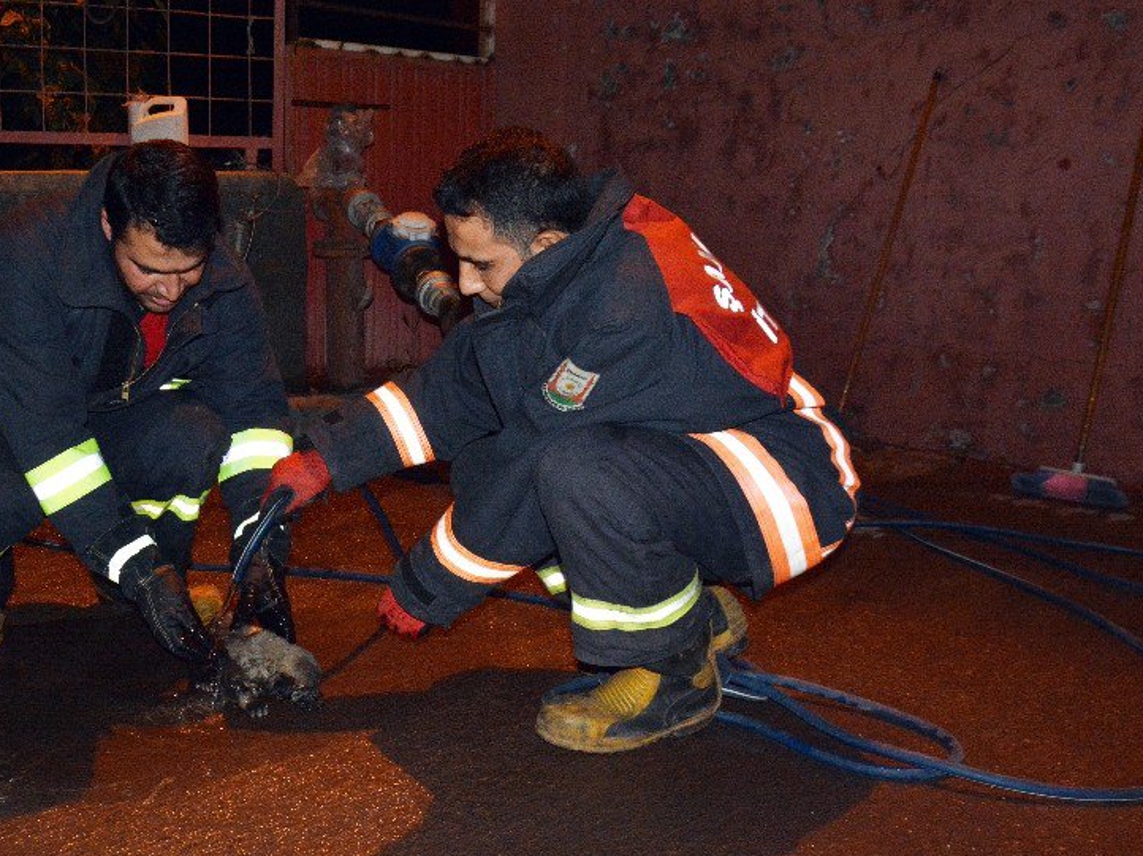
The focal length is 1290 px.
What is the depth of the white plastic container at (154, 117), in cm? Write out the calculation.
Opposite edges: (127, 120), (189, 120)
True size ≈ 26.1 cm
Size in the image = 189 - 127 = 62 px
Depth = focal length · true size / size in the image = 1290 · 26.1 / 62 = 543.0 cm
